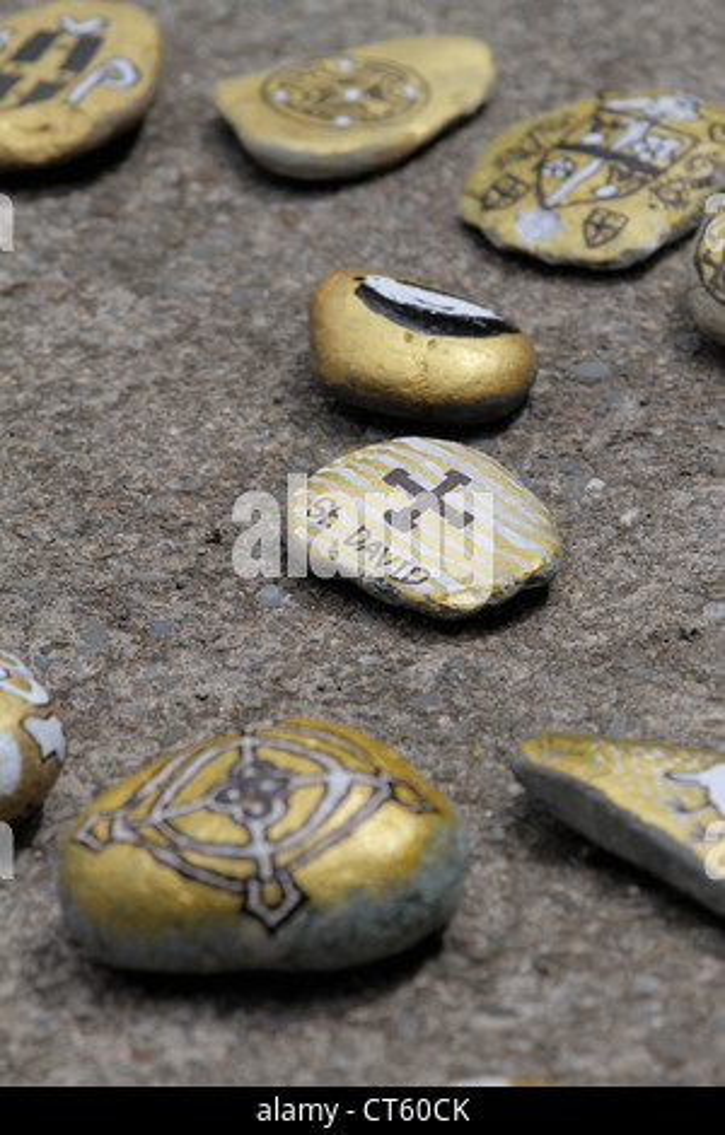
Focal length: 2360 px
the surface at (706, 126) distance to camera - 73.2 centimeters.
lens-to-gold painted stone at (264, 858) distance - 50.0 centimeters.
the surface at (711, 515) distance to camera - 62.8 centimeters.
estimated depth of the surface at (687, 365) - 68.0 centimeters.
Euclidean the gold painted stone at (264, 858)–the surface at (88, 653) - 11.7 centimeters.
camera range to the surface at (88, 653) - 59.9 centimeters.
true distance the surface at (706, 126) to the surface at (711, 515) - 16.1 centimeters.
